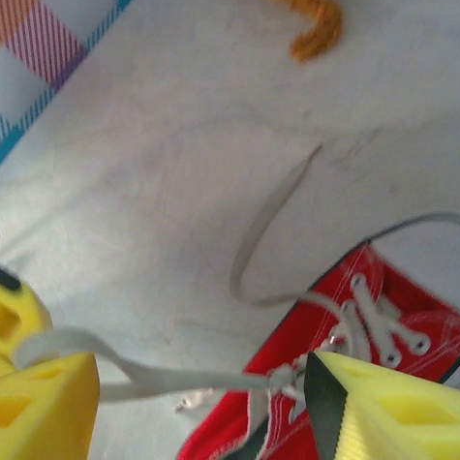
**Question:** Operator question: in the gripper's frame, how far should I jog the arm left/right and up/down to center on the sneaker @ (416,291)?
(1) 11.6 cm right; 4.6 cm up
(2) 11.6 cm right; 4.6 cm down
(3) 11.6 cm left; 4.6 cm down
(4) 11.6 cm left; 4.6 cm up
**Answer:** 2

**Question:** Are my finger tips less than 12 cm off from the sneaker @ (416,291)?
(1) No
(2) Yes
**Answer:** 1

